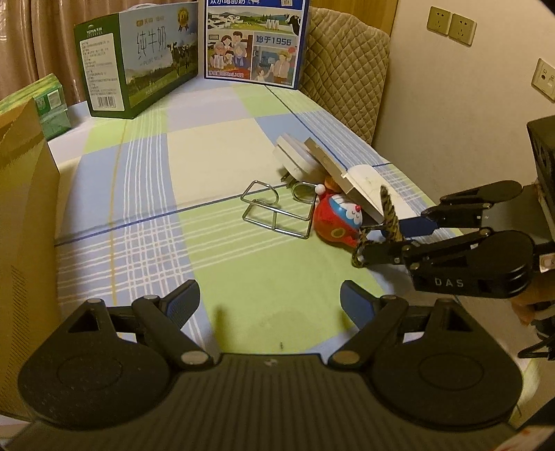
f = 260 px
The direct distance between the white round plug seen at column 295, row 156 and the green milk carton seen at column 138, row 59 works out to 34.3 cm.
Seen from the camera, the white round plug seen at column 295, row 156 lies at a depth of 26.0 cm.
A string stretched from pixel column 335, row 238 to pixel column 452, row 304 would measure 15.4 cm.
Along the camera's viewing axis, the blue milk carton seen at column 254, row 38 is 45.4 cm out.
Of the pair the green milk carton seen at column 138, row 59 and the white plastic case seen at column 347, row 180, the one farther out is the green milk carton.
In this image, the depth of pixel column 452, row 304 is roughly 7.8 cm.
